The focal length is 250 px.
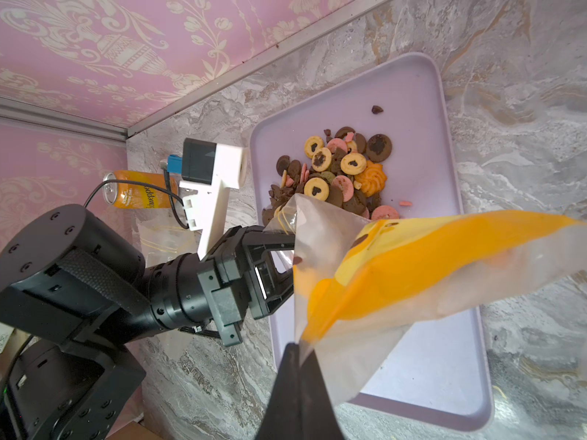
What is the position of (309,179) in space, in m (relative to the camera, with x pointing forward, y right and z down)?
(0.303, 0.020, -0.046)

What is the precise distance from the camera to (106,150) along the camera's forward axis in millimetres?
651

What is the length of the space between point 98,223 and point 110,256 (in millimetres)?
22

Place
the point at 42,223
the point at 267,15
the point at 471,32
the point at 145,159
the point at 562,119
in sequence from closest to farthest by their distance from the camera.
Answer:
the point at 42,223 < the point at 562,119 < the point at 471,32 < the point at 267,15 < the point at 145,159

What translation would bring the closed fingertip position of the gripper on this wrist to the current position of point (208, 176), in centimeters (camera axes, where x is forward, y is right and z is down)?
(9.5, -6.7, -8.1)

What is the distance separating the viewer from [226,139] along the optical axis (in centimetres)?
44.4

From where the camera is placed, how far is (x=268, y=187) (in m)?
0.39

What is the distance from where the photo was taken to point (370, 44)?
30.4 centimetres

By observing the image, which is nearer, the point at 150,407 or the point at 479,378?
the point at 479,378

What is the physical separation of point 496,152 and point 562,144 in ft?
0.15

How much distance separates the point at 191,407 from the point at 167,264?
0.46 meters

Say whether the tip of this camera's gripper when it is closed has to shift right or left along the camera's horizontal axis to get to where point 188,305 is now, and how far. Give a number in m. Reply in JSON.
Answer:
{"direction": "left", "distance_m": 0.087}

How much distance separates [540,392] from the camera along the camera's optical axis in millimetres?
233

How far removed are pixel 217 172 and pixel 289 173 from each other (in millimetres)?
175

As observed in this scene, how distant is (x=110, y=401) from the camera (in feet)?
0.61

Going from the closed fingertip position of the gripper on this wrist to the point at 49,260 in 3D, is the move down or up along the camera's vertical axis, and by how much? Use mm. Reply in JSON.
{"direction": "up", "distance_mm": 28}

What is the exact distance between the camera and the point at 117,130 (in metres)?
0.65

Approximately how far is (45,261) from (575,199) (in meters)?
0.40

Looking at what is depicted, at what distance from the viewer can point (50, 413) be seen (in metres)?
0.16

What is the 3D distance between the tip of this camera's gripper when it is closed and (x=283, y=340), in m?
0.32

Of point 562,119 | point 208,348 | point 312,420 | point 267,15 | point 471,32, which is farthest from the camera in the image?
point 208,348

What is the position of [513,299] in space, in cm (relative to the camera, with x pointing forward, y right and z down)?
(24.0, 21.4, 7.2)

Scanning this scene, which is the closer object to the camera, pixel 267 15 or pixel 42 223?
pixel 42 223

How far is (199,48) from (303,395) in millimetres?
473

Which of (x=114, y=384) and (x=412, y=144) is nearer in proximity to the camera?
(x=114, y=384)

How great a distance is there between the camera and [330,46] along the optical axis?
13.05 inches

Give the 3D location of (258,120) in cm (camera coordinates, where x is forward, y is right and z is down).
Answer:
(40.2, -5.7, -15.3)
